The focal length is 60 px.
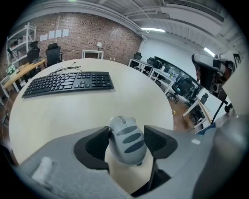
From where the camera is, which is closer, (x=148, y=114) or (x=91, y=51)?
(x=148, y=114)

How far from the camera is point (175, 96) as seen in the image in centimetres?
197.8

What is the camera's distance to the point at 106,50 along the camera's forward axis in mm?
2353

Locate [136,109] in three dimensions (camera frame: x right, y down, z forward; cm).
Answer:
(4.0, 4.0, 19.3)

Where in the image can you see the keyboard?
[68,82]

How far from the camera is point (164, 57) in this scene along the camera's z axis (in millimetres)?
2641

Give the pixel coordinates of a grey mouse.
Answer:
(126, 142)

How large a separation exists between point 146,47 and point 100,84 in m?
4.661

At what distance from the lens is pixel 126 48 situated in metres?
2.909

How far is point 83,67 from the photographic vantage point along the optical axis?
1.085 feet

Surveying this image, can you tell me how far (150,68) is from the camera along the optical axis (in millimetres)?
2984

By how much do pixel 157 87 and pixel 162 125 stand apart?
12.47 inches

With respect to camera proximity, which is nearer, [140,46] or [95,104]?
[95,104]

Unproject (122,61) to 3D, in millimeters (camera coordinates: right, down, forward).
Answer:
(-149, -2399, 3437)

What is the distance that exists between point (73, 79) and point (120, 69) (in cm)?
38.7

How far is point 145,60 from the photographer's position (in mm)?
3511

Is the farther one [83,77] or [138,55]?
[138,55]

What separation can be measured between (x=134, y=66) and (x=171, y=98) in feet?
8.850

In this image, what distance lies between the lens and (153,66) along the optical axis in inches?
103.59
